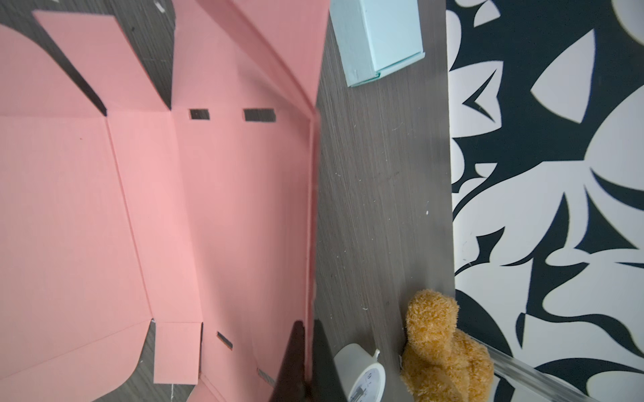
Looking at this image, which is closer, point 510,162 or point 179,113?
point 179,113

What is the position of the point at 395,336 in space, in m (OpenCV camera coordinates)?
(0.161, 0.229, 0.412)

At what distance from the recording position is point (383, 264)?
0.361 m

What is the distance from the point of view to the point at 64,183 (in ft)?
0.455

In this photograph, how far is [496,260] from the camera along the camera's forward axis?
51.2 cm

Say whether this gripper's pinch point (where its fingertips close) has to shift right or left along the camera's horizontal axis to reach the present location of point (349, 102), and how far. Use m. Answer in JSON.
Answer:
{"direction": "right", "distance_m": 0.053}

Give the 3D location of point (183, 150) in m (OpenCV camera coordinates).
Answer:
(-0.087, -0.035, 0.159)

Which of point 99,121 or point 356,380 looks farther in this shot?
point 356,380

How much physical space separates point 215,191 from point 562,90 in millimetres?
528

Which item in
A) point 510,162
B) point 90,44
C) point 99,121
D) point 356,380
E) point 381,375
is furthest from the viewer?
point 510,162

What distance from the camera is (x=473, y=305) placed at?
1.941 ft

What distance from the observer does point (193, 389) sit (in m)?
0.198

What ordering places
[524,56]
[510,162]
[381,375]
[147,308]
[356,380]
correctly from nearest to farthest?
[147,308]
[356,380]
[381,375]
[524,56]
[510,162]

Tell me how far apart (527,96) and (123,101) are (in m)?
0.557

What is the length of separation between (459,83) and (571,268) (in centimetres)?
38.7

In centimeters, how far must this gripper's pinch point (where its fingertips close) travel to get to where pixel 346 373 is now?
25.7

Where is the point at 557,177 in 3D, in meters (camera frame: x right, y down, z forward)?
(0.436, -0.042, 0.391)

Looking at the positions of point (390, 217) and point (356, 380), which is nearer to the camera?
point (356, 380)

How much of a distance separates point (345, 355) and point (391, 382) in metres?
0.194

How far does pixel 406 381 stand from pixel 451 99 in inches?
20.49

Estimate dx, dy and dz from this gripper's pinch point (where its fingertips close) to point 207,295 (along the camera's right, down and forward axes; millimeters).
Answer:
(-75, 16, 79)

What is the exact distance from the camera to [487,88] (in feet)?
1.363

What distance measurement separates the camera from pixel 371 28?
0.747 feet

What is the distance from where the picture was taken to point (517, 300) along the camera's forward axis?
509 mm

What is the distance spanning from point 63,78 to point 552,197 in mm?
646

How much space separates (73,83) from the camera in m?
0.132

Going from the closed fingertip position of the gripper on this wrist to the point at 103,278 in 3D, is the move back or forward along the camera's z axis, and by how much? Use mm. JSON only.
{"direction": "forward", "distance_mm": 59}
